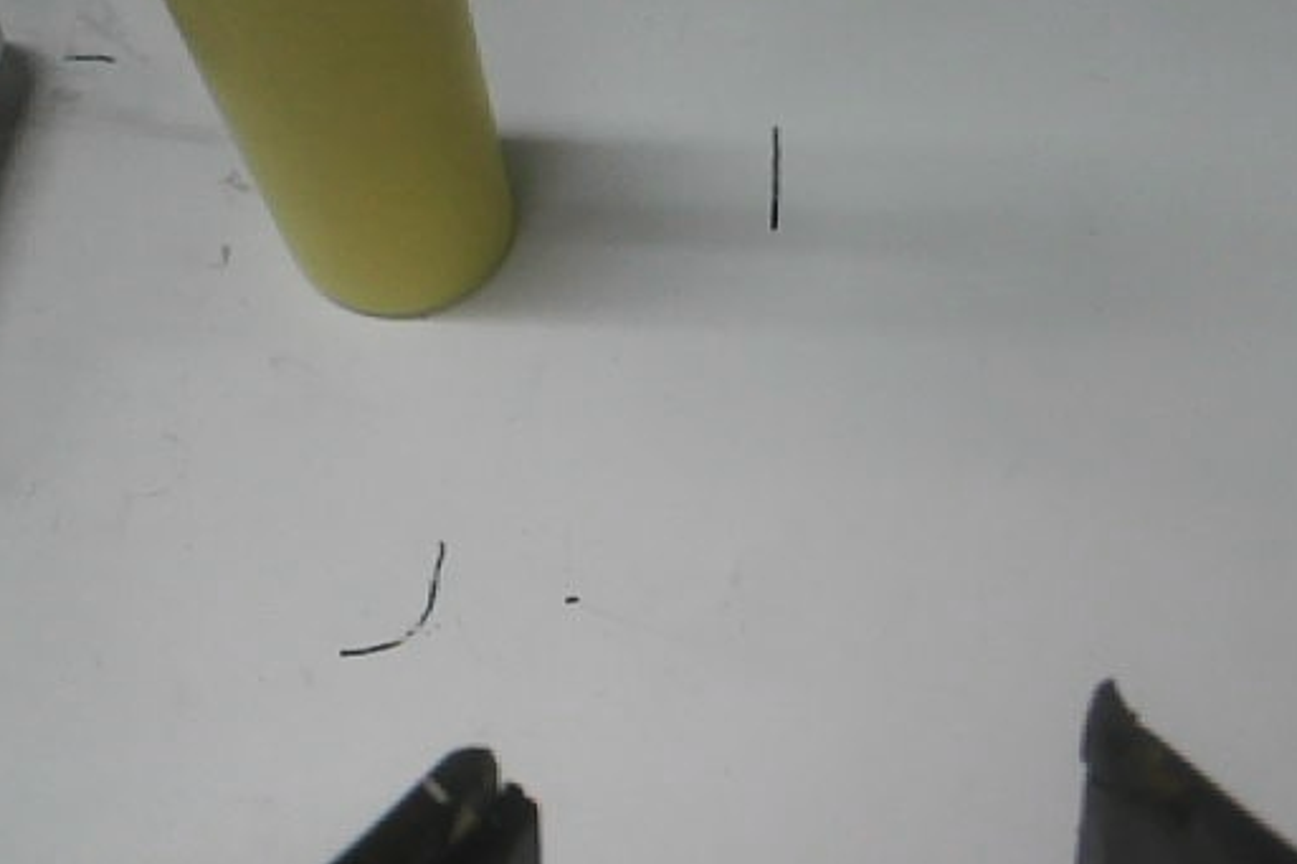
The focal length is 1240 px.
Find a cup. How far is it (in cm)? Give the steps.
Location: (325, 26)
Opposite edges: (229, 122), (479, 67)
Apparent size = √((479 - 229)² + (122 - 67)²) = 256 px
Actual size ≈ 5.7 cm
Depth = focal length × actual size / apparent size = 1240 × 5.7 / 256 = 27.6 cm
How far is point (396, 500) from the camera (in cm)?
32.4
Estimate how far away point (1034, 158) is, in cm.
38.5
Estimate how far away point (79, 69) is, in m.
0.378
